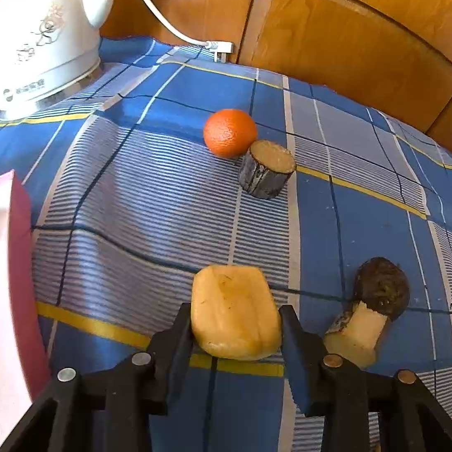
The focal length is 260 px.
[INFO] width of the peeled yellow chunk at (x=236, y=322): 3.6 centimetres
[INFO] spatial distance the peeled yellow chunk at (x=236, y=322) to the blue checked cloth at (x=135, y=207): 9.3 centimetres
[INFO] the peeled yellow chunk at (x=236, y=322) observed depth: 9.4 centimetres
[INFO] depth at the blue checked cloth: 14.3 centimetres
